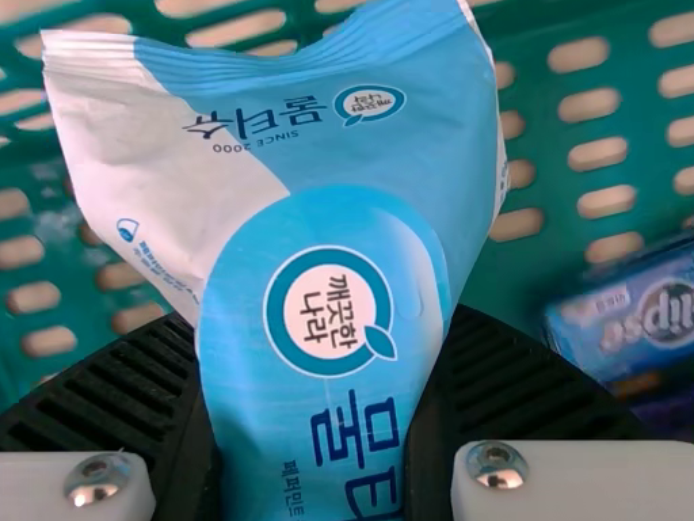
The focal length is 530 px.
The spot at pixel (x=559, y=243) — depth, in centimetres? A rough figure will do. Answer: 20 centimetres
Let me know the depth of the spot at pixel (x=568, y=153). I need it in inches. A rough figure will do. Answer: 8 inches
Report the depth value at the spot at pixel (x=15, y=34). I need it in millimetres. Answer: 115 millimetres
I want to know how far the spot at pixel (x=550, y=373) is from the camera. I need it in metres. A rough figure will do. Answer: 0.09 metres
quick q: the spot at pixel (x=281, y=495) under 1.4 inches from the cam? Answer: no
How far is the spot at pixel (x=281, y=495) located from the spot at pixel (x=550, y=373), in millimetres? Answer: 51 millimetres
